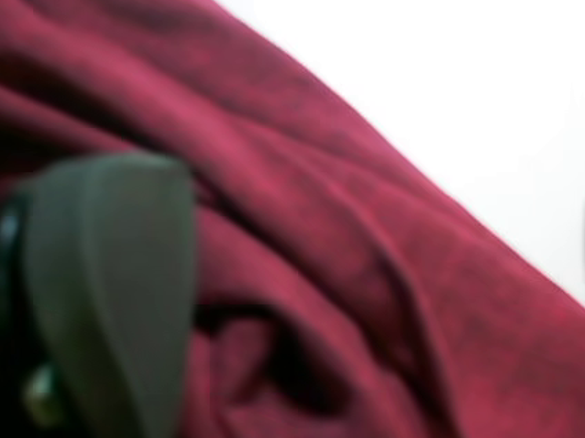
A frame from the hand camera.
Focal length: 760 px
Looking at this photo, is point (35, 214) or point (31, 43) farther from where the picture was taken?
point (31, 43)
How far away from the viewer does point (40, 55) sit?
17.0 centimeters
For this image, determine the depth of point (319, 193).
17.8 centimeters
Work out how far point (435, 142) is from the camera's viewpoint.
19.3 centimeters
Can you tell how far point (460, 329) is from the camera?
17.2 centimeters
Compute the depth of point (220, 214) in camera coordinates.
16.8 centimeters
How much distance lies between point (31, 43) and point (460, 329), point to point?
11.3 centimeters
